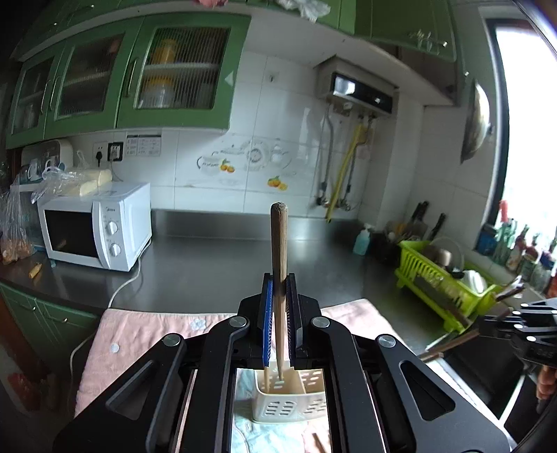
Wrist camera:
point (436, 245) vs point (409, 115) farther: point (409, 115)
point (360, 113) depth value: 0.905 m
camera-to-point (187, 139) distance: 0.814 m
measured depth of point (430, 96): 0.721 m
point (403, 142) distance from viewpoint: 0.934 m
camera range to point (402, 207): 1.078 m
